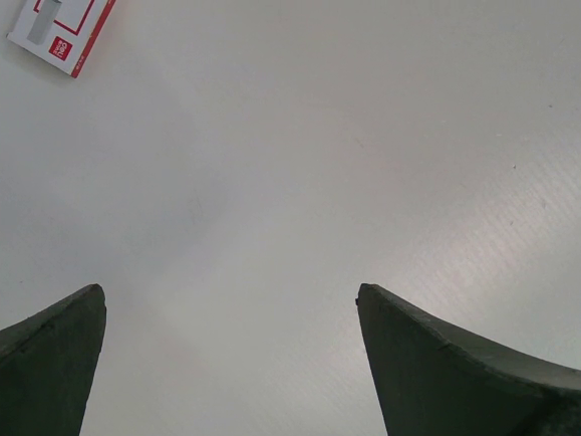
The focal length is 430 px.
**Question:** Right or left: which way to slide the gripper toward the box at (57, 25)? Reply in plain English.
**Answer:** Hmm, left.

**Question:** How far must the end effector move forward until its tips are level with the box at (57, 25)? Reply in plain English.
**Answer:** I'd say 159mm.

